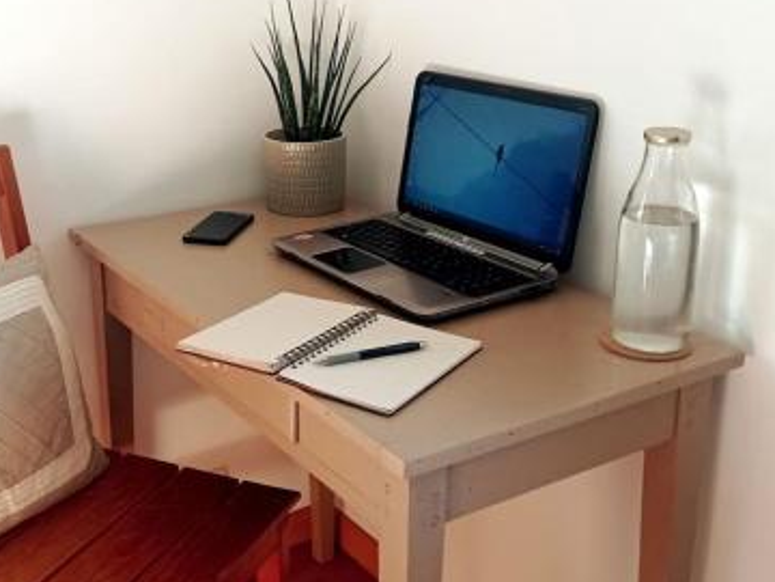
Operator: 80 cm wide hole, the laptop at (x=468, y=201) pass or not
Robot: Yes
